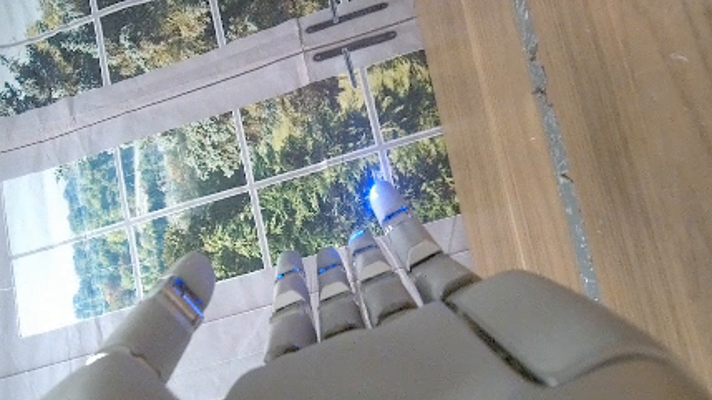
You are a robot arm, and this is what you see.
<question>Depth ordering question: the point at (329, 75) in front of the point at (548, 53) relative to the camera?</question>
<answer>No.</answer>
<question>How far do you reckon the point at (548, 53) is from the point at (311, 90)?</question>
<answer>36.3 centimeters.</answer>
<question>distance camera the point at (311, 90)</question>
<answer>56.7 centimeters.</answer>
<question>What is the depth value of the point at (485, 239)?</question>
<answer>44.2 centimeters.</answer>
